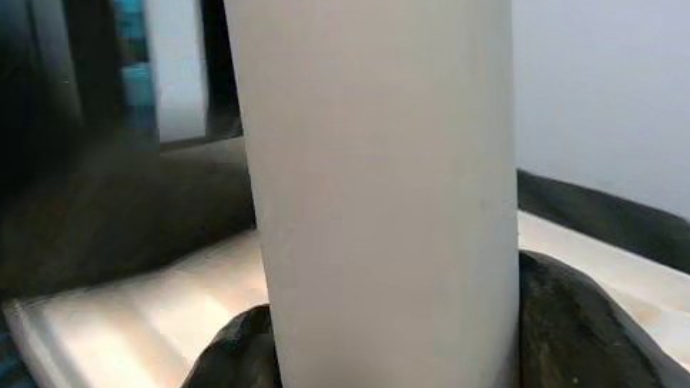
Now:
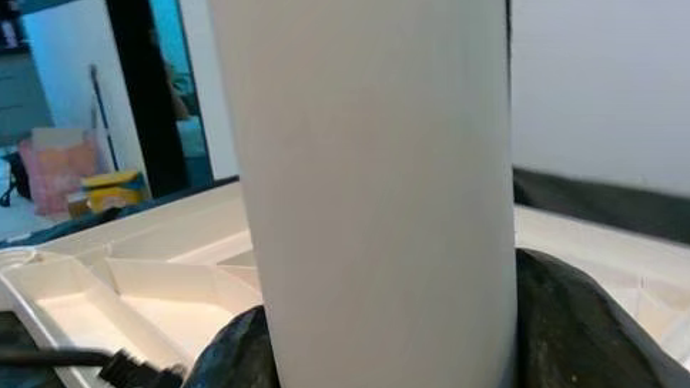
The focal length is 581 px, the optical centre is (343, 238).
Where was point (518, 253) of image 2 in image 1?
on the gripper
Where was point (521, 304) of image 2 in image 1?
on the gripper
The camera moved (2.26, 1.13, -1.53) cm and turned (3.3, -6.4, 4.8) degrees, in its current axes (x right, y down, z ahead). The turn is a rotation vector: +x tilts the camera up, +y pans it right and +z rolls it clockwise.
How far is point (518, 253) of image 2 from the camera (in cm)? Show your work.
Match in image 1: it moves with the camera, so can't triangulate
Depth ≈ 8.3 cm
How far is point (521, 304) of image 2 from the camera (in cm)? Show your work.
Match in image 1: it moves with the camera, so can't triangulate
Depth ≈ 7.7 cm
